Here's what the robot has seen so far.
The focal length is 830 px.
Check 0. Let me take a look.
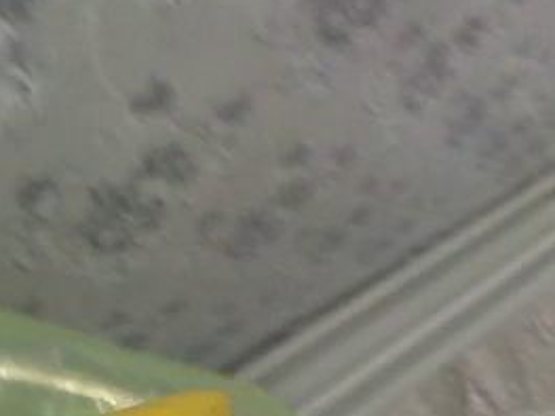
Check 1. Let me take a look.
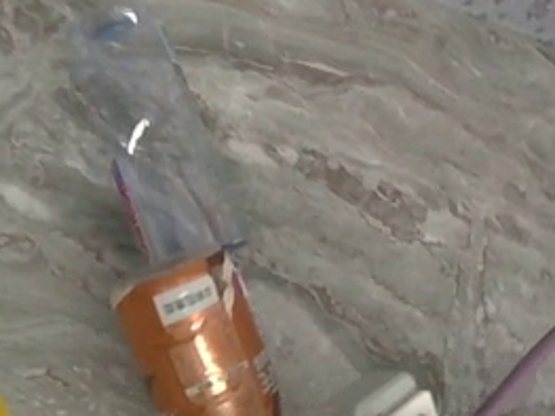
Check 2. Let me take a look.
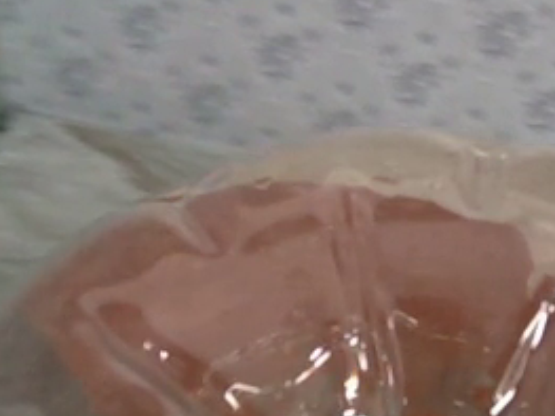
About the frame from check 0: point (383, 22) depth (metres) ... 0.227
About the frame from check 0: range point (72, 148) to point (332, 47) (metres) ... 0.073
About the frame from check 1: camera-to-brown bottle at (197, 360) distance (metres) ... 0.384
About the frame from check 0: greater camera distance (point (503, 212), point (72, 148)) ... point (503, 212)
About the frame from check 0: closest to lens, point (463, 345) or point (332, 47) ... point (332, 47)
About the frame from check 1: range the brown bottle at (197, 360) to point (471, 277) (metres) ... 0.316
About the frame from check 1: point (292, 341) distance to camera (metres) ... 0.524
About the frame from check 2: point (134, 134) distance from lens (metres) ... 0.758
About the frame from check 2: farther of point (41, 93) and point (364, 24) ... point (41, 93)
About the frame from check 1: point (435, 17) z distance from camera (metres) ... 0.760
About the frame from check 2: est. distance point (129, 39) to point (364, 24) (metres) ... 0.199
